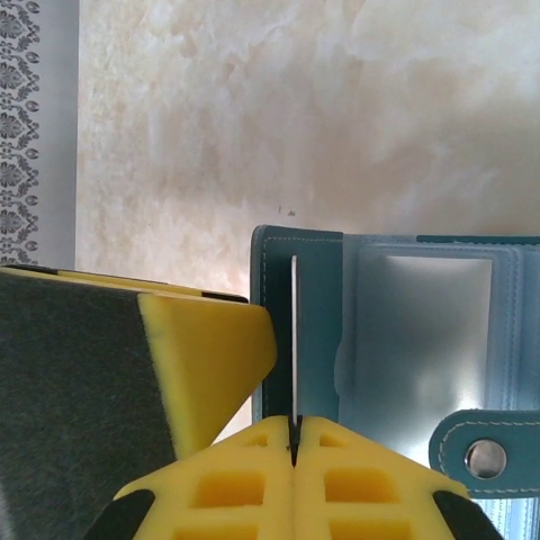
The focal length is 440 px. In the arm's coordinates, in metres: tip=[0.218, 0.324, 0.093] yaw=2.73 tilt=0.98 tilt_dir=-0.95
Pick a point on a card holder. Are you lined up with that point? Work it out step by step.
Card holder: at (537, 438)
Where the gripper would land if lowered straight down: (453, 393)
Gap right in the picture ≈ 0.029 m
Gap up in the picture ≈ -0.003 m
Picture right, in the arm's axes = (cos(yaw), sin(yaw)) = (cos(2.73), sin(2.73)) = (-0.916, 0.400)
Picture up, in the arm's axes = (-sin(yaw), cos(yaw)) = (-0.400, -0.916)
Move = gap right × picture right + gap up × picture up = 0.029 × (-0.916, 0.400) + (-0.003) × (-0.400, -0.916) = (-0.025, 0.014) m
Goal = tip + move = (0.218, 0.324) + (-0.025, 0.014) = (0.193, 0.338) m
Length of the move = √((-0.025)² + 0.014²) = 0.029 m
Lined up (within 0.02 m)? 0.029 ≥ 0.02, so no
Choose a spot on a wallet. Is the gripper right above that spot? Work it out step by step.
Wallet: at (424, 362)
Where the gripper would land if lowered straight down: (453, 393)
Gap right in the picture ≈ -0.009 m
Gap up in the picture ≈ 0.008 m
Picture right, in the arm's axes = (cos(yaw), sin(yaw)) = (cos(2.73), sin(2.73)) = (-0.916, 0.400)
Picture up, in the arm's axes = (-sin(yaw), cos(yaw)) = (-0.400, -0.916)
Move = gap right × picture right + gap up × picture up = -0.009 × (-0.916, 0.400) + 0.008 × (-0.400, -0.916) = (0.005, -0.011) m
Goal = tip + move = (0.218, 0.324) + (0.005, -0.011) = (0.223, 0.313) m
Length of the move = √(0.005² + (-0.011)²) = 0.012 m
Lined up (within 0.02 m)? 0.012 < 0.02, so yes
